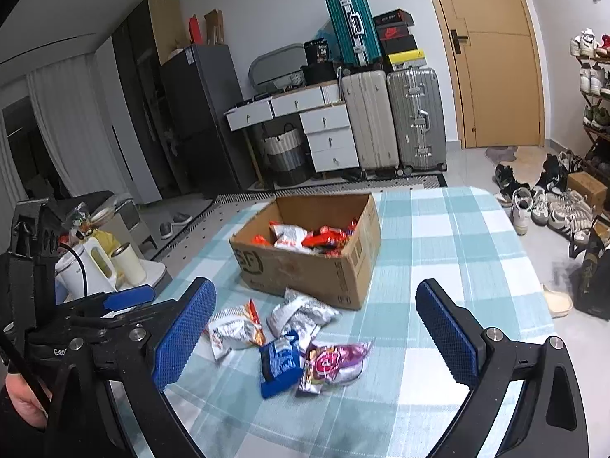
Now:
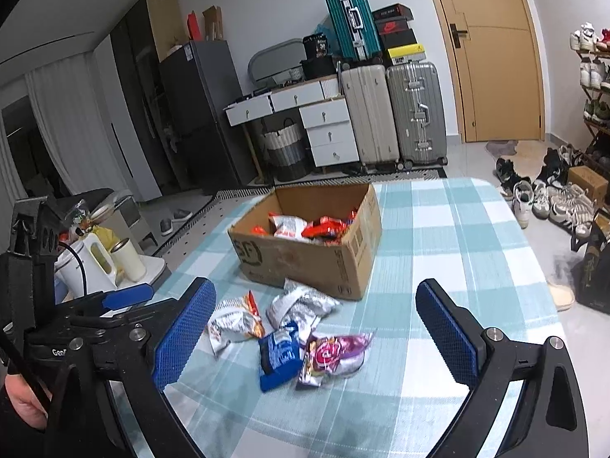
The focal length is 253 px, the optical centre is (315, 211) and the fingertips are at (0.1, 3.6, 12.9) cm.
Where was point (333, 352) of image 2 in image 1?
[333, 361]
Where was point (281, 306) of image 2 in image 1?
[281, 315]
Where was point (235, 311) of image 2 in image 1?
[237, 319]
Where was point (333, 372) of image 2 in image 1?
[332, 380]
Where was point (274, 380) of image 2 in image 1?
[275, 387]
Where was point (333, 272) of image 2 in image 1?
[332, 283]
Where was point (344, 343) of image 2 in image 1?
[344, 352]
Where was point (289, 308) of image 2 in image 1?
[289, 317]
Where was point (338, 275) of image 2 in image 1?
[338, 285]
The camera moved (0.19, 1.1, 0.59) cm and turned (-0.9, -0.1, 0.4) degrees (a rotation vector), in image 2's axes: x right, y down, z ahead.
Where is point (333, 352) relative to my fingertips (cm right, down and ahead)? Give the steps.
Match in image 1: (333, 361)
Lens distortion: too large to triangulate
Depth ≈ 24.9 cm
Right of the camera ≈ 2.0 cm
Down from the camera ≈ 15.6 cm
From the fingertips = (right, down, depth) - fingertips = (2.0, 15.6, 24.9) - (0.1, 3.6, 12.9) = (1.9, 12.0, 12.0) cm
Would the fingertips close on that exact spot? no
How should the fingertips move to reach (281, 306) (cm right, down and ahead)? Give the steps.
Match in image 1: (281, 315)
Lens distortion: small
Corrected for the turn = (281, 315) rotated by (0.9, 0.1, -0.4) degrees = (282, 311)
Disparity in y = 311 - 306 = 5 px, too small to triangulate
Depth ≈ 33.3 cm
Right of the camera ≈ -4.8 cm
Down from the camera ≈ 13.2 cm
From the fingertips = (right, down, depth) - fingertips = (-4.8, 13.2, 33.3) - (0.1, 3.6, 12.9) = (-4.9, 9.6, 20.4) cm
Would the fingertips close on that exact spot? no
